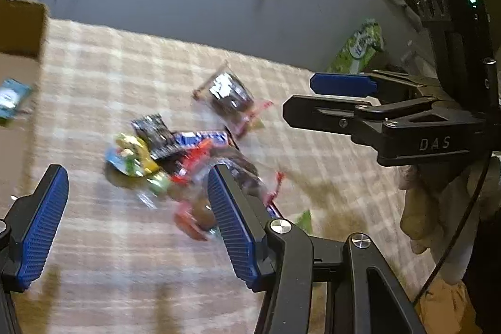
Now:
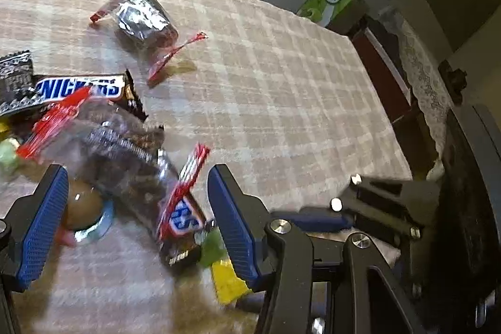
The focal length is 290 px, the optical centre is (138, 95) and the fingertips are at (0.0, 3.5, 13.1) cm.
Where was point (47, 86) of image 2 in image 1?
[182, 138]
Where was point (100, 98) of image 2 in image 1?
[218, 145]
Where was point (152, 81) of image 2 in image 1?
[238, 135]
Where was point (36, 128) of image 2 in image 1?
[184, 165]
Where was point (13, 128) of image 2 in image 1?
[162, 166]
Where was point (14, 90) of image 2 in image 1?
[162, 140]
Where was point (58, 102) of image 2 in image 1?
[193, 149]
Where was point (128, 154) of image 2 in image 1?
[244, 177]
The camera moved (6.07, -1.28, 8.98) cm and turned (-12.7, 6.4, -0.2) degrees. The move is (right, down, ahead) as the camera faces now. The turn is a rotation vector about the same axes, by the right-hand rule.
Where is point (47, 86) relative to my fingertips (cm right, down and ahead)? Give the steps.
Same point in image 1: (182, 138)
Lens distortion: small
Without the rotation = (182, 138) rotated by (12.7, -6.4, 0.2) degrees = (149, 73)
Parallax in x = 149 - 47 = 102 px
Pixels from centre = 149 - 138 = 11 px
Depth = (focal length × move right - pixels from centre × move ahead) / parallax = (290 × 6.07 - 11 × 8.98) / 102 = (1760.3 - 98.78) / 102 = 1661.52 / 102 = 16.3 cm
Right of the camera ≈ -5.3 cm
Down from the camera ≈ -0.5 cm
From the fingertips = (right, down, depth) - fingertips = (-5.3, -0.5, 16.3) - (0.0, 3.5, 13.1) = (-5.3, -4.0, 3.2) cm
Is that point where the fingertips would close? no
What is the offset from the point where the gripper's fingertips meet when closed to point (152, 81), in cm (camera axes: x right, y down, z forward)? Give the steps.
Same point in image 1: (238, 135)
Lens distortion: too large to triangulate
Estimated depth ≈ 20.8 cm
Right of the camera = (x - centre x) × depth / focal length = (152 - 138) × 20.8 / 290 = 1.0 cm
Down from the camera = (y - centre y) × depth / focal length = (81 - 95) × 20.8 / 290 = -1.0 cm
From the fingertips = (right, down, depth) - fingertips = (1.0, -1.0, 20.8) - (0.0, 3.5, 13.1) = (1.0, -4.5, 7.7) cm
Is that point where the fingertips would close? no
